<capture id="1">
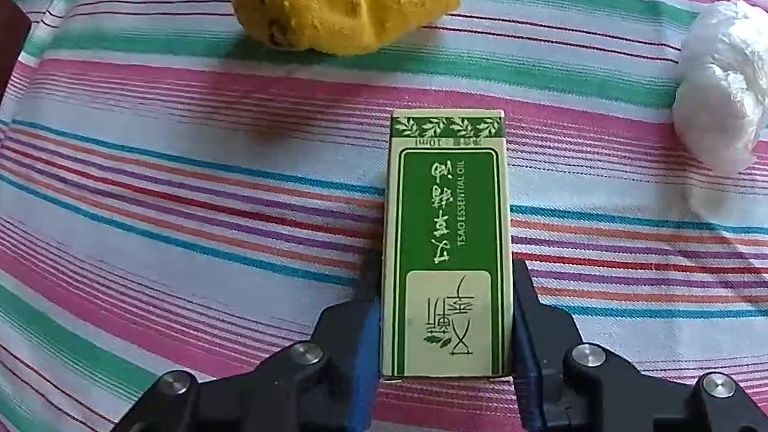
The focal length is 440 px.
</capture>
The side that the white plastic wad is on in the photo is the right.
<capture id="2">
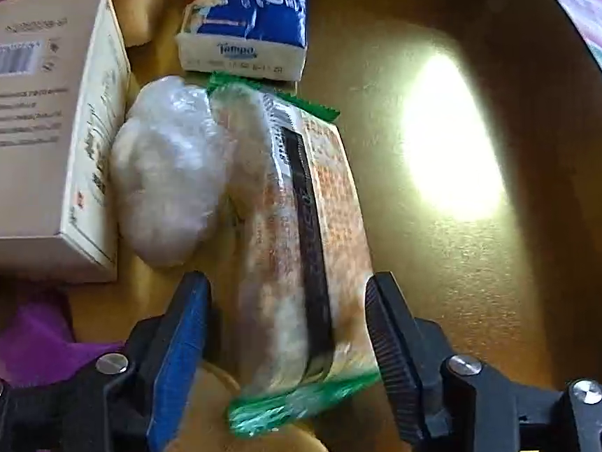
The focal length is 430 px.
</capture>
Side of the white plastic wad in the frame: left.
